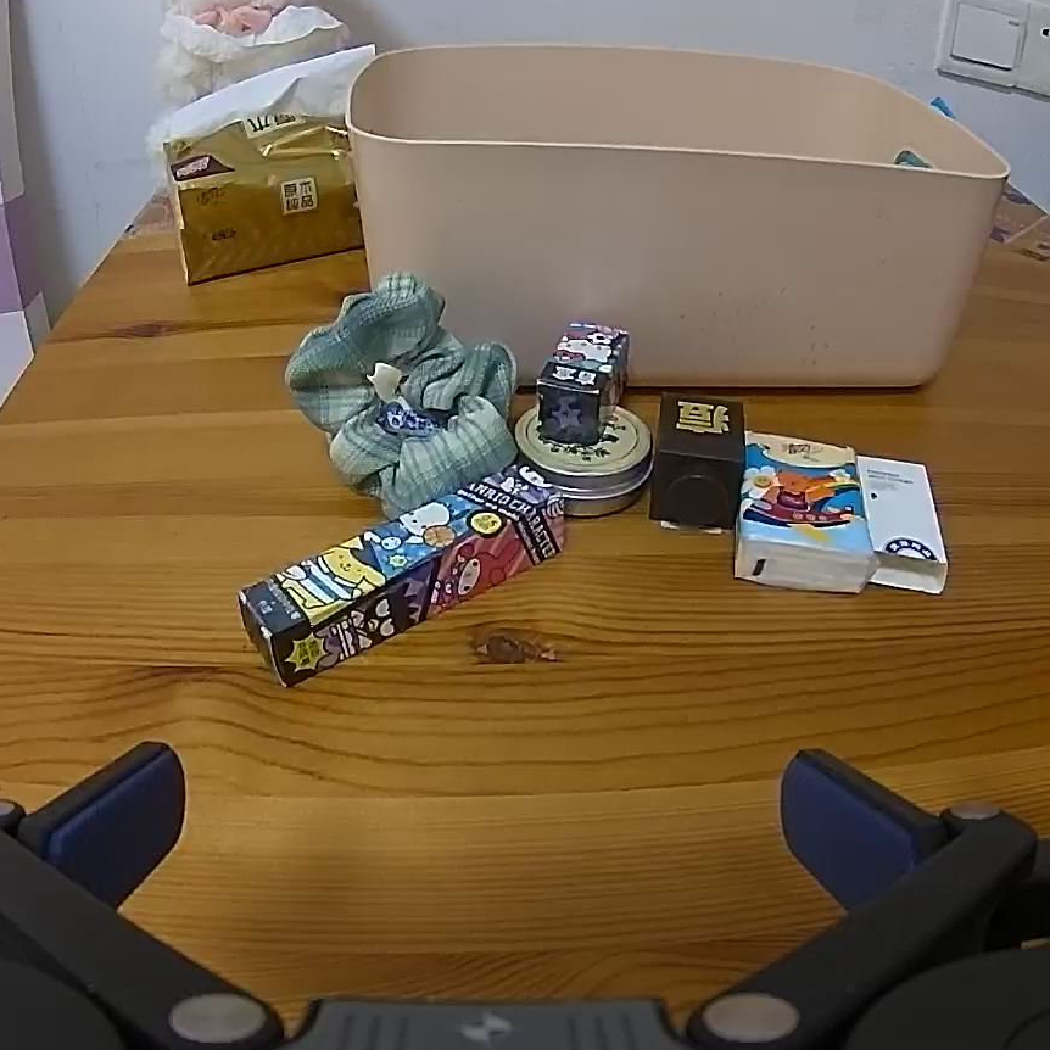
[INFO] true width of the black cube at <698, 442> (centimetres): 3.2
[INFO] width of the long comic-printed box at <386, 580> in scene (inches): 1.3
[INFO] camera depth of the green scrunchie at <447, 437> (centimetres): 32.8
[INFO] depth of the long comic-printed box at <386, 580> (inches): 11.2
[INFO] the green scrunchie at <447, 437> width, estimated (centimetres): 6.9
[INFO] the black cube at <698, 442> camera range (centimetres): 32.7
